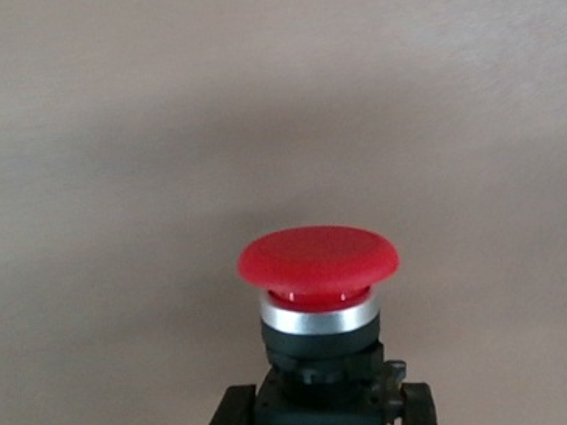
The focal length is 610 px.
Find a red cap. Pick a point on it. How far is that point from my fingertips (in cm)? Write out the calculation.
Where the fingertips would meet: at (327, 416), depth ~ 16.4 cm
Red cap: at (316, 268), depth ~ 14.3 cm
Forward = object depth - fingertip depth = 14.3 - 16.4 = -2.1 cm
Right of the fingertips ~ -0.1 cm
Down from the fingertips ~ -4.3 cm
Distance = sqrt(forward**2 + right**2 + down**2) = sqrt((-2.1)**2 + (-0.1)**2 + (-4.3)**2) = 4.8 cm
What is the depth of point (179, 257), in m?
0.27
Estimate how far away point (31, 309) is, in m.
0.27
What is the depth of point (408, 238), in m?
0.26
